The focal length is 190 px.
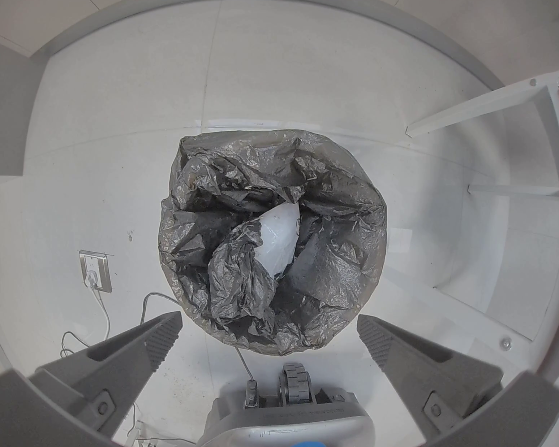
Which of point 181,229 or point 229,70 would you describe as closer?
point 181,229

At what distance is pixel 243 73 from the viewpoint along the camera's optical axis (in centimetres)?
36.5

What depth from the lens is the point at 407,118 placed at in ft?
1.371

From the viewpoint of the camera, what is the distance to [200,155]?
5.98 inches

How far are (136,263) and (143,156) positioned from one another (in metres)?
0.267

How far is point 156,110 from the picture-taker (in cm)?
35.4

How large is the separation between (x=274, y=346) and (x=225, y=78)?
1.723 feet

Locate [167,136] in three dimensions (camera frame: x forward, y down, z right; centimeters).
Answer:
(36.7, -20.6, -25.7)

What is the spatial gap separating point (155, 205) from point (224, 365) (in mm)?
490

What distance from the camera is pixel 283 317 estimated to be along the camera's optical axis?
0.203 meters

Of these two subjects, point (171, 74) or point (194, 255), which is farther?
point (171, 74)

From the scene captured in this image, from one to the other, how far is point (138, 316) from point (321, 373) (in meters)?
0.582

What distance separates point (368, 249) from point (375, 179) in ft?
1.039

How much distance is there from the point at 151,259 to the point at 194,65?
1.629ft

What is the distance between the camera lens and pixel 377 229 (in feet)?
0.587

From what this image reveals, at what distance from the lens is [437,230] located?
474mm

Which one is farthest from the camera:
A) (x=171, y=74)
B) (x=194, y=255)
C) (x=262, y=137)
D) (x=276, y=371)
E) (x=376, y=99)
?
(x=276, y=371)

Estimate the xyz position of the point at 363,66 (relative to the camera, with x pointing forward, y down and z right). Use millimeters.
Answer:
(388, -416, 232)

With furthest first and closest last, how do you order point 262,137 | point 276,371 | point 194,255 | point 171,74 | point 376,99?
1. point 276,371
2. point 376,99
3. point 171,74
4. point 194,255
5. point 262,137

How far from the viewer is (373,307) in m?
0.479

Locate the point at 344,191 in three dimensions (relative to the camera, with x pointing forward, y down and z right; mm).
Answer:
(180, -31, 65)

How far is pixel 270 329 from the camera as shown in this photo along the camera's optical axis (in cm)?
19.2
